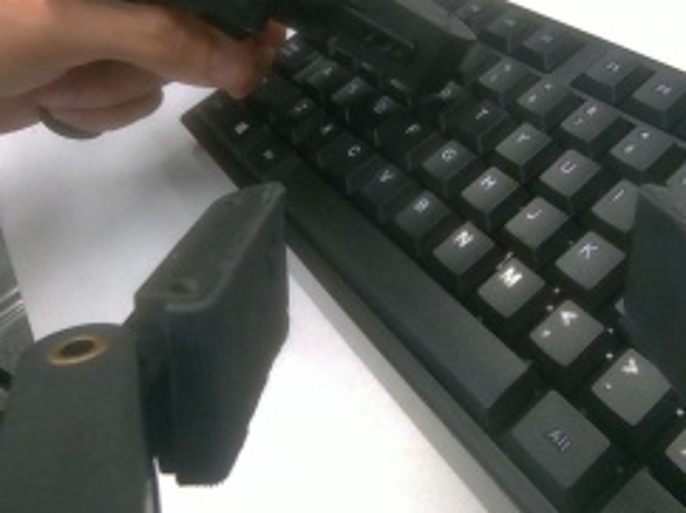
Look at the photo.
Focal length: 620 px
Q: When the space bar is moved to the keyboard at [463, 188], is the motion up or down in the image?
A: up
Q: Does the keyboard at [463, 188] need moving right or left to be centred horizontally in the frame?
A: left
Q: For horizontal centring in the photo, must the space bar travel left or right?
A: left
